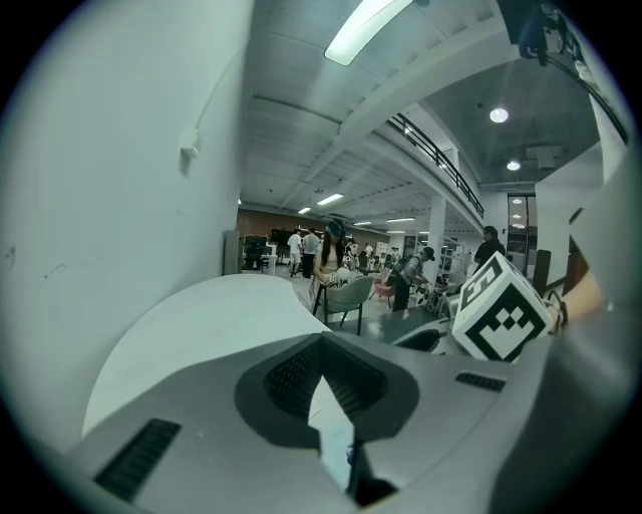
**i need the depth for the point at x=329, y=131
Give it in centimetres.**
156.7

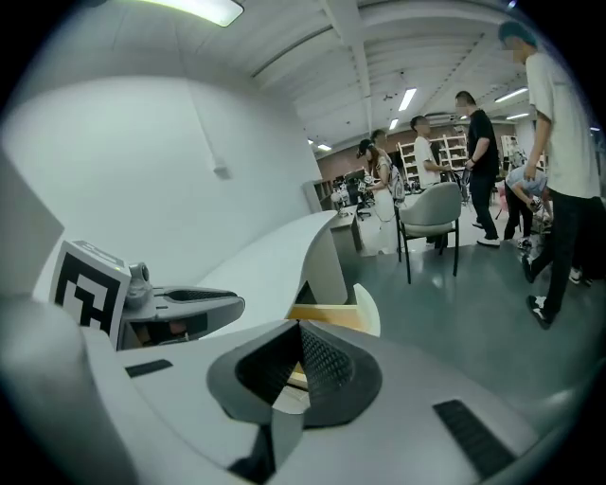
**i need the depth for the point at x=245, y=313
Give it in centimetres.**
31.1

